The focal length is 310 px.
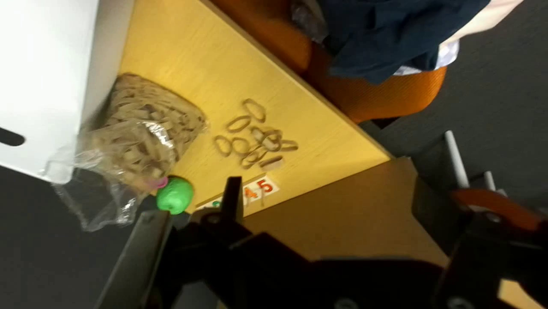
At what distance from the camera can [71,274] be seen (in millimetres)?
589

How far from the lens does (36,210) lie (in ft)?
1.997

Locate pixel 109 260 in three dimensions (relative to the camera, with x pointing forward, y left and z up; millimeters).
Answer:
(640, 334, -214)

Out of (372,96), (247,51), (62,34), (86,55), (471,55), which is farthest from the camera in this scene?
(471,55)

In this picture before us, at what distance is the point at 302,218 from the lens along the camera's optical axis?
67.4 cm

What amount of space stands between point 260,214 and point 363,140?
1.026ft

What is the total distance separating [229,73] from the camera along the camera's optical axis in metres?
0.541

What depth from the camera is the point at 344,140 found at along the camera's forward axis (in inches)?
24.46

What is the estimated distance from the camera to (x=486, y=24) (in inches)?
16.94

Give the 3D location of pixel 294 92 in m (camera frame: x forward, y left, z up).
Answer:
(0.556, -0.037, 0.111)

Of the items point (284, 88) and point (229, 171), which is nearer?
point (284, 88)

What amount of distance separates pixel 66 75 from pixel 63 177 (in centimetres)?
14.8

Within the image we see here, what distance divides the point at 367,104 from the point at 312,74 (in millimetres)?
249

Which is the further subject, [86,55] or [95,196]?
[95,196]

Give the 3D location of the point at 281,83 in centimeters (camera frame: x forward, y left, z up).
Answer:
(54.5, -1.3, 12.5)

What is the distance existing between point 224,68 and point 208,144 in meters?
0.178

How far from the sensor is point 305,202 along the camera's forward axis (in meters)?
0.703

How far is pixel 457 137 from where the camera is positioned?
1.528m

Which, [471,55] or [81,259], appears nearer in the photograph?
[81,259]

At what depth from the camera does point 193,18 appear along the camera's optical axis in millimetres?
483

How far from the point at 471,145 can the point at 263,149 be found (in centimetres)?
135.3

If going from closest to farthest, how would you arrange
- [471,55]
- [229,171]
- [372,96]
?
1. [372,96]
2. [229,171]
3. [471,55]

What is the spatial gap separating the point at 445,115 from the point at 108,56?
4.733 ft
